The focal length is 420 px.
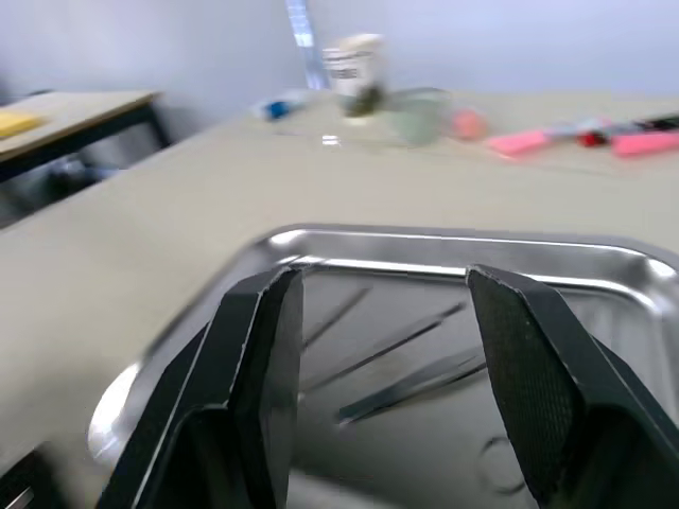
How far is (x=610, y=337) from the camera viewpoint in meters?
0.219

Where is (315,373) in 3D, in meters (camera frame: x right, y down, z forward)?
(-0.014, 0.072, 0.244)

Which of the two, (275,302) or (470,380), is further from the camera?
(470,380)

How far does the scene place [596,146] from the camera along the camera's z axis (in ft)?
1.342

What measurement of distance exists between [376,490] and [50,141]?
1.326 meters

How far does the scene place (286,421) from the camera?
0.236 feet

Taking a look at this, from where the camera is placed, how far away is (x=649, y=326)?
0.221 meters

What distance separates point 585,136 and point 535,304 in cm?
41.9

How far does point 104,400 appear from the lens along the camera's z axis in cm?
22.8

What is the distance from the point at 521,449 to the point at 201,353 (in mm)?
59

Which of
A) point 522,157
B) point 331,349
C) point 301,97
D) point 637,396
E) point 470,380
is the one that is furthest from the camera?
point 301,97

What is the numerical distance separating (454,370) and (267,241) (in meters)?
0.179

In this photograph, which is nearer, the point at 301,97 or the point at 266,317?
the point at 266,317

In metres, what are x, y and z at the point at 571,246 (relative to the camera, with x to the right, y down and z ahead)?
(0.137, -0.002, 0.244)

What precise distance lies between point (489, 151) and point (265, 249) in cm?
27.6

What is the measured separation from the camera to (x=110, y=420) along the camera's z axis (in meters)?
0.219

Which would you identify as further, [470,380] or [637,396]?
[470,380]

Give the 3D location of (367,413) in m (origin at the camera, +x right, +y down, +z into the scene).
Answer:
(0.015, 0.085, 0.216)

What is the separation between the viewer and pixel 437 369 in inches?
8.97

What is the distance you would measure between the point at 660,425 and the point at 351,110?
592 millimetres

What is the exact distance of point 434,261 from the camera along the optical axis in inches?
11.27

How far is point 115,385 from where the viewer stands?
0.771 feet

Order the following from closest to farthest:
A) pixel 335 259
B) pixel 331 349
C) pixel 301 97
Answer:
pixel 331 349
pixel 335 259
pixel 301 97
